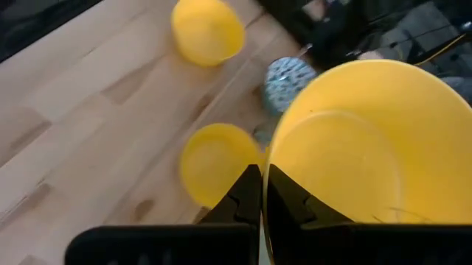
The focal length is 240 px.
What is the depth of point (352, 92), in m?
0.130
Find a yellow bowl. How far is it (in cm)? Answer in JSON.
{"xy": [207, 25], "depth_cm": 43.2}
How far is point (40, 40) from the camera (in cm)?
32.2
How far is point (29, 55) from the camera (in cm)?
31.1
